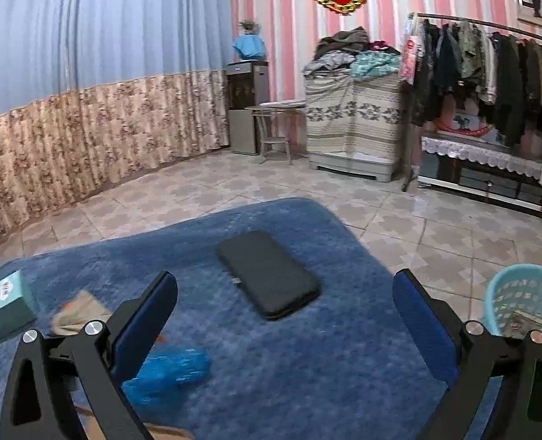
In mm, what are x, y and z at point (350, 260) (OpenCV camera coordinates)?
(110, 59, 357)

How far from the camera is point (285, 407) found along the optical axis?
188 millimetres

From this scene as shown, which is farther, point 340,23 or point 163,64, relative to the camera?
point 163,64

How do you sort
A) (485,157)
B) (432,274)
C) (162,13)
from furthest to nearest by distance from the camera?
(162,13) > (485,157) > (432,274)

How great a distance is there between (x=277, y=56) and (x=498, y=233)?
2659 mm

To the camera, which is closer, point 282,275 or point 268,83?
point 282,275

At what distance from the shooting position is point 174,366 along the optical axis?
20.0 cm

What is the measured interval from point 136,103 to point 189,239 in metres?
2.348

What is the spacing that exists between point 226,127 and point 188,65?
909 millimetres

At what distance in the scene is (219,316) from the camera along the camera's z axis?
29.0 centimetres

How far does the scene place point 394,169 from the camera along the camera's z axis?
196.8 cm

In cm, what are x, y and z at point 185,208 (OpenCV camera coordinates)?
(-59.2, -7.6, 175.3)

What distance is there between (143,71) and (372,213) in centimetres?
236.2

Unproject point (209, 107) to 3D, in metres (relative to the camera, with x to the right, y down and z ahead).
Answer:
(-0.713, -1.255, 2.736)

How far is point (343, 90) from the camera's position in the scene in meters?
1.792

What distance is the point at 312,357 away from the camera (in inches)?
9.19

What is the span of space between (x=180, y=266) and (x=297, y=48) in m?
2.708

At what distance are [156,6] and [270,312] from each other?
289.7 centimetres

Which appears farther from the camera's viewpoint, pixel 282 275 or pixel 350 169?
pixel 350 169

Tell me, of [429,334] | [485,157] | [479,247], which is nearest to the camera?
[429,334]

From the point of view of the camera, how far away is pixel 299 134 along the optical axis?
2.549m

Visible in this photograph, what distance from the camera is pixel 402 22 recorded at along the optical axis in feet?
5.228

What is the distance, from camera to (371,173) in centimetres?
197.9
